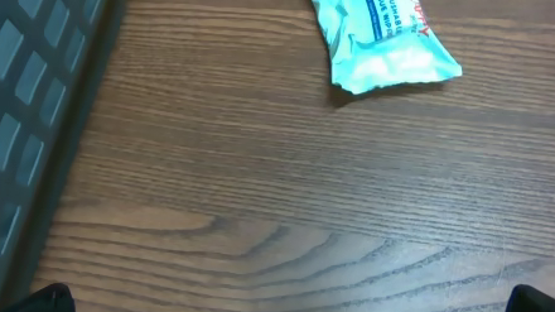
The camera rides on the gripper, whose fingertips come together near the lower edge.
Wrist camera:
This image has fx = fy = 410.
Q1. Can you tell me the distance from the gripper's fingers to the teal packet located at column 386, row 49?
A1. 7.7 in.

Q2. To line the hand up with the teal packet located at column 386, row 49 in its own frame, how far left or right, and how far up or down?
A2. 2.5 in to the right and 0.9 in up.

